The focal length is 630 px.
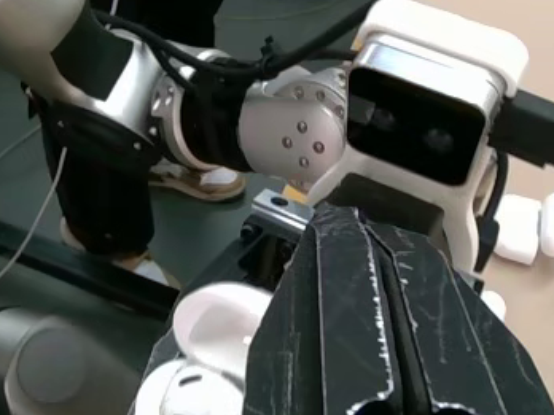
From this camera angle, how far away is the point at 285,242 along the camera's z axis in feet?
0.577

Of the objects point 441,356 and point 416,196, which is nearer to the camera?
point 441,356

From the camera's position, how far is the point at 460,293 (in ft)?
0.232

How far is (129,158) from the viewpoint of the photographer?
363 millimetres

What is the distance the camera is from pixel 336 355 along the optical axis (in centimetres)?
6.1

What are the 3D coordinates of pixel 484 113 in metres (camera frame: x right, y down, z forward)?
(0.054, -0.024, 0.159)

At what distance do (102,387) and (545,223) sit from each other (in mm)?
339

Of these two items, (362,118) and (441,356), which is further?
(362,118)

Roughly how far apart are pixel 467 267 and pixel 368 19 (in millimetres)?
93

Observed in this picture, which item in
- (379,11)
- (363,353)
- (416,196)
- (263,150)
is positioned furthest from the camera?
(263,150)

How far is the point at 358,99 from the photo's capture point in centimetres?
17.7

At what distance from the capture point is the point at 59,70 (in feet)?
1.058

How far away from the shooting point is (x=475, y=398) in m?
0.059

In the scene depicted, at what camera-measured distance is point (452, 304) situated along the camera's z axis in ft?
0.225

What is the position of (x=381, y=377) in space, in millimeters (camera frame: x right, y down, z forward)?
(10, 16, 60)

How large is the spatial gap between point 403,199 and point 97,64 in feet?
0.665

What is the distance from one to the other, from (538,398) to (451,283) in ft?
0.053

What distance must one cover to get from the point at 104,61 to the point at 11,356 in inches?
9.03

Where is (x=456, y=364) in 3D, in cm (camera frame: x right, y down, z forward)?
(1.8, 1.6, 6.2)

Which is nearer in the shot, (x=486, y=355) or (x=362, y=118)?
(x=486, y=355)

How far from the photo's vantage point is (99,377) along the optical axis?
0.477 meters

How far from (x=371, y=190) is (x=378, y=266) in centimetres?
13.3

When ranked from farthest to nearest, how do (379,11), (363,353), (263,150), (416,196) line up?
(263,150)
(416,196)
(379,11)
(363,353)
